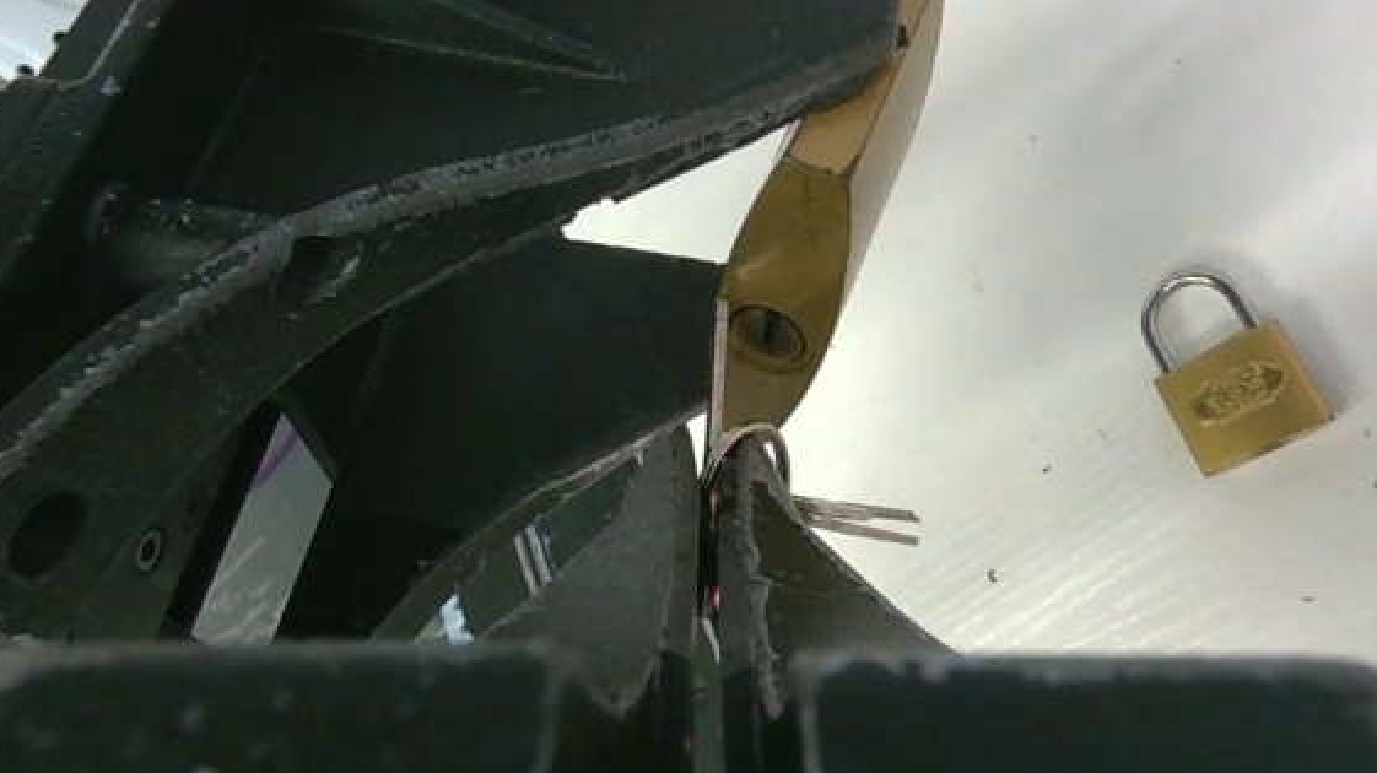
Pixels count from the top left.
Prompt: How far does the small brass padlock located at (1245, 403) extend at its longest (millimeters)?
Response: 59 mm

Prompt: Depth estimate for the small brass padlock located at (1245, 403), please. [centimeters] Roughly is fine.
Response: 29 cm

